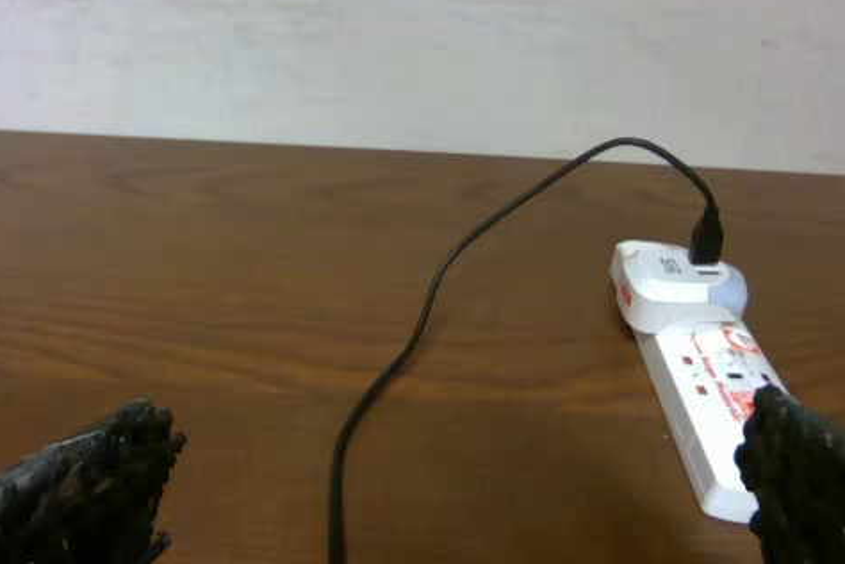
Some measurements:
teleop check: sideways distance from claw to the white adapter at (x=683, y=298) in millimetres? Format: JSON Use signs: + is right. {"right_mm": 137}
How far forward until the jaws are level with the white adapter in millimetres? Format: JSON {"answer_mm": 217}
